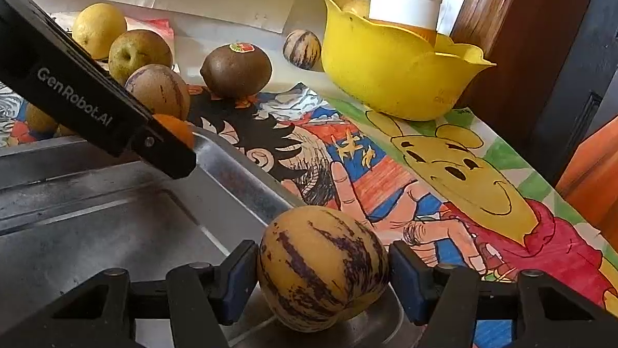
**To get the grey metal tray @ (3, 230) to the horizontal middle of the wrist-camera image, which way does it need to be moved sideways?**
right

**Looking at the gripper camera image, is the striped small melon @ (320, 268) narrower than 21 mm? Write 1 for yes and 0 for no.**
0

**Moving the striped small melon @ (320, 268) toward the grey metal tray @ (3, 230): is that a move to the left or to the right in this view?**
left

